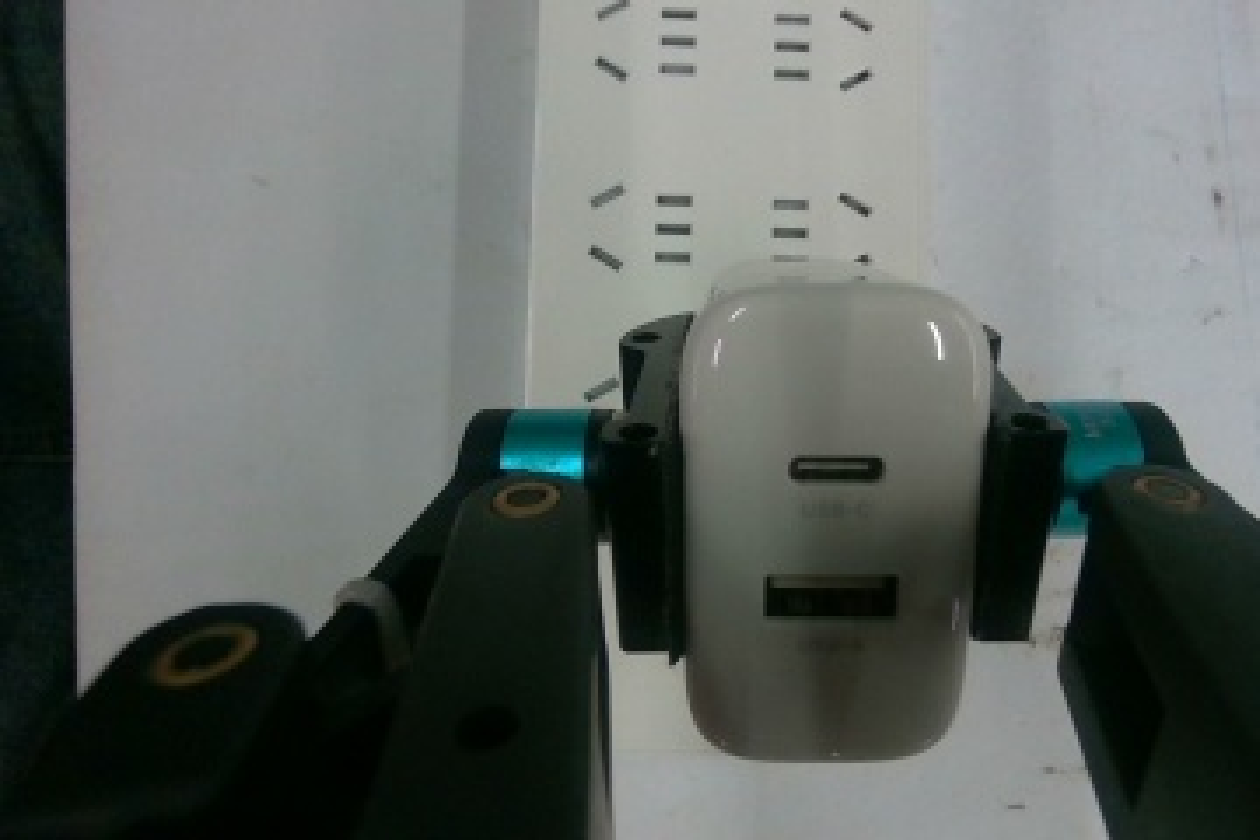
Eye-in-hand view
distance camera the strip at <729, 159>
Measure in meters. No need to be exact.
0.17 m or so.
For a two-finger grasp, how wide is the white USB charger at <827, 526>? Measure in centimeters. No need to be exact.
3 cm wide.
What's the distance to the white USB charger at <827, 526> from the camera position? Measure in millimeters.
Roughly 87 mm from the viewpoint.
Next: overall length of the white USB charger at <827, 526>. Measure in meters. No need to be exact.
0.06 m, roughly.
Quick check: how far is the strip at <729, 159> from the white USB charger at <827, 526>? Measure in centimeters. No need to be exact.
Roughly 11 cm.
